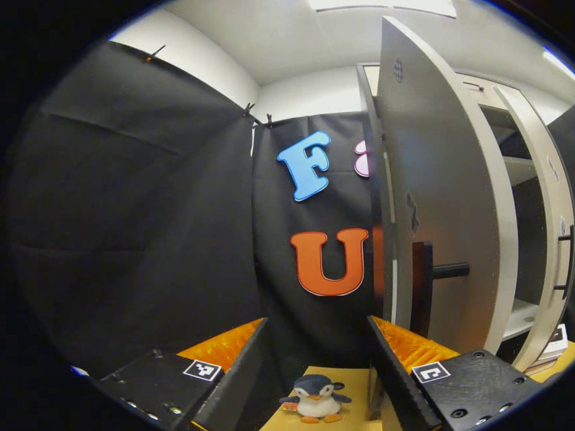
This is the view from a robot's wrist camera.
(1) Need depth of the spot at (285, 117) from the camera. (Unit: metres) No need to be exact.
Solution: Around 1.11 m
(2) Need depth of the spot at (206, 337) from the camera. (Unit: metres) No need to be exact.
Solution: Around 0.64 m
(3) Need depth of the spot at (209, 188) from the camera. (Unit: metres) No need to be exact.
Solution: Around 0.79 m
